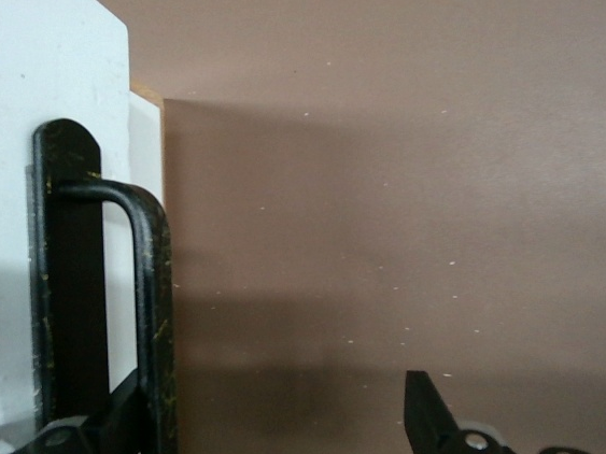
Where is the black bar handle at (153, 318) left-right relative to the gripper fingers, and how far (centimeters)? 3.7 centimeters to the left.
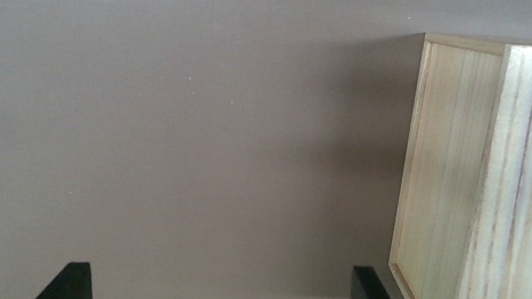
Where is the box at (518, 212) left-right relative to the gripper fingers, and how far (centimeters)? 26.3 centimeters to the right.
